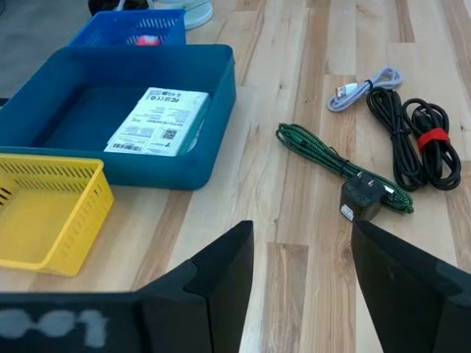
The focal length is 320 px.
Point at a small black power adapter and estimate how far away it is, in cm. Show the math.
Position in the image: (365, 191)
Opposite edges: (344, 216), (376, 181)
Size in pixels = sqrt((376 - 344)**2 + (216 - 181)**2) = 47 px
Actual size ~ 4.5 cm
Depth = focal length * actual size / size in pixels = 320 * 4.5 / 47 = 30.6 cm
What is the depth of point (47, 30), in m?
2.34
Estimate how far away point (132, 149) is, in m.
0.34
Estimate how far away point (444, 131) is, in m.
0.35
